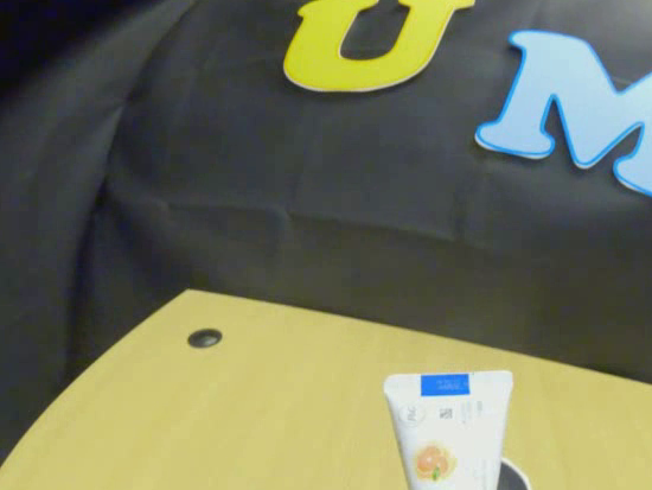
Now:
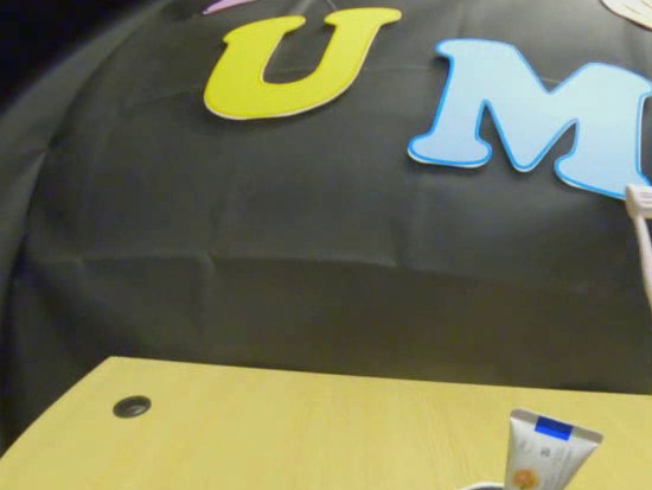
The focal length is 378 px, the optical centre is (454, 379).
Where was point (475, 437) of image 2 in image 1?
hidden
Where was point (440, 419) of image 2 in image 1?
hidden
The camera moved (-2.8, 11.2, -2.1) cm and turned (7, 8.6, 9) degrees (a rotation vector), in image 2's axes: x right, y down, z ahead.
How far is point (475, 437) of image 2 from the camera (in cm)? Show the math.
Match in image 1: hidden, so can't triangulate
Depth by eye: about 51.5 cm
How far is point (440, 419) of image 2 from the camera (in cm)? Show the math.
Match in image 1: hidden, so can't triangulate
Depth by eye: about 54.2 cm
